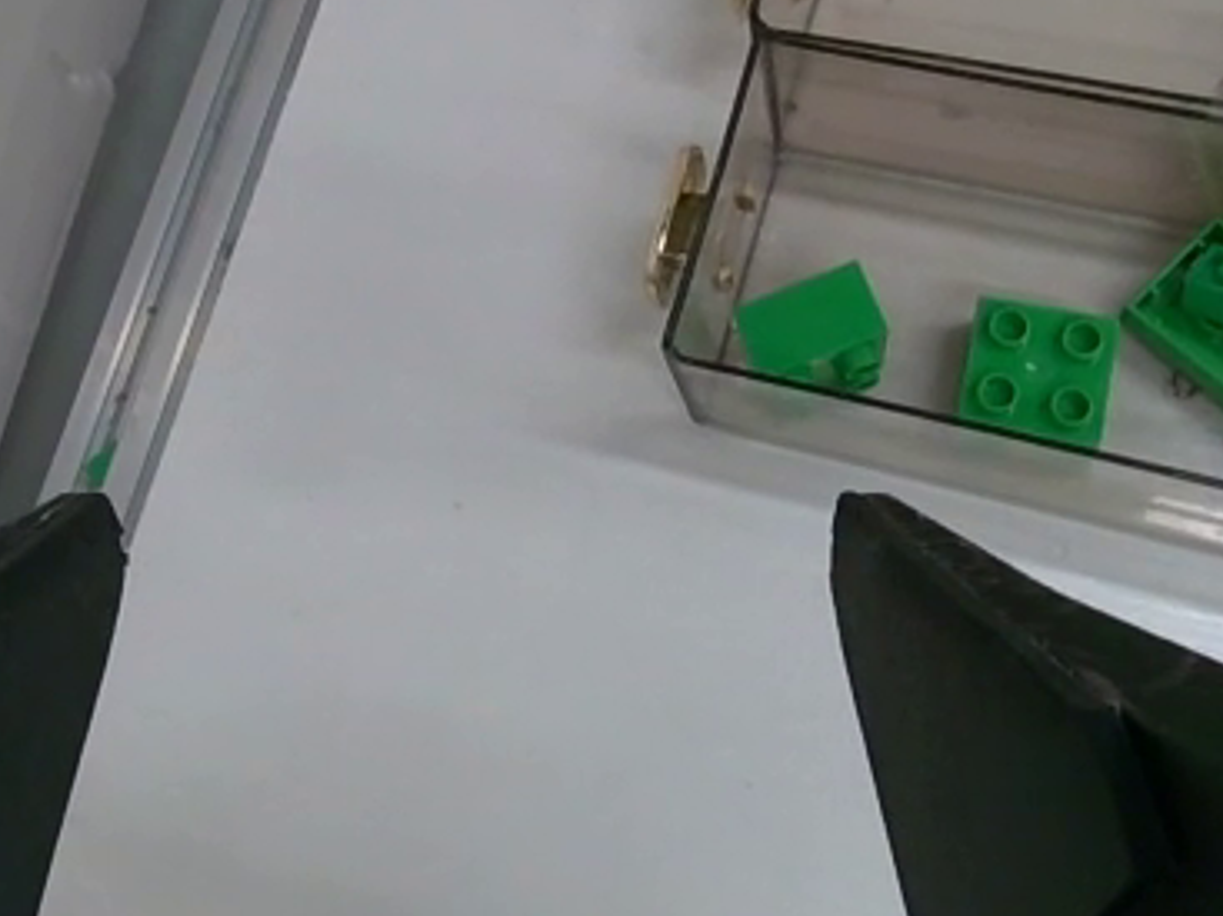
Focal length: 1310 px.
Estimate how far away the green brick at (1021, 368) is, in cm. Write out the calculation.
Real size ≈ 3.1 cm
Endpoints: (966, 359), (1107, 384)
Apparent size = √((1107 - 966)² + (384 - 359)²) = 143 px
Distance = focal length · real size / apparent size = 1310 · 3.1 / 143 = 28.4 cm
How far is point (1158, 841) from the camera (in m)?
0.073
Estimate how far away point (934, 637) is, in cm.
11.0
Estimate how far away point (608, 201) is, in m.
0.356
